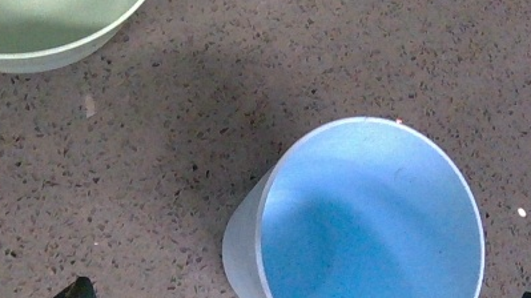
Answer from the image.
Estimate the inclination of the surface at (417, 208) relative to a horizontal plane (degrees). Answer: about 85°
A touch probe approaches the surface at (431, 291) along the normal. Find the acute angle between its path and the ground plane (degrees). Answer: about 8°
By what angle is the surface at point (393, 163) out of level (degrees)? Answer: about 84°
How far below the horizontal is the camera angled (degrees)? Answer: about 65°
